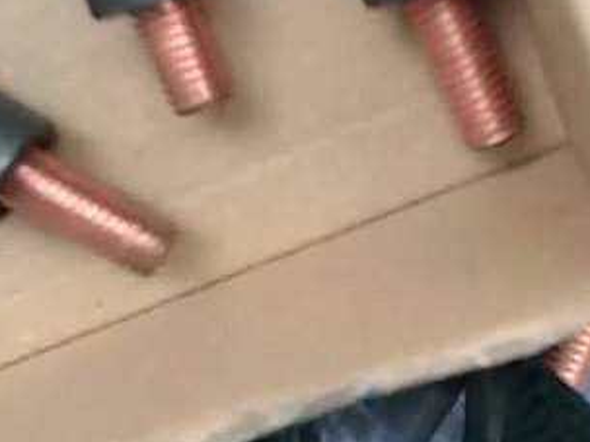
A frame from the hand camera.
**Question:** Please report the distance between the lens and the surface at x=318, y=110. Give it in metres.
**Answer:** 0.114m

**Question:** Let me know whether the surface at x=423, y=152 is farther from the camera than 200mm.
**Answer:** No

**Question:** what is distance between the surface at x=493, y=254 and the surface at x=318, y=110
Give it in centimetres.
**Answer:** 3.4cm

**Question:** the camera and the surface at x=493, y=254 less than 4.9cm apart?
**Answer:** No

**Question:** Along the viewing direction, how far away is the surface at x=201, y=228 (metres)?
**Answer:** 0.123m

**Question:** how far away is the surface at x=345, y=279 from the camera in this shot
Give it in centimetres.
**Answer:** 10.6cm

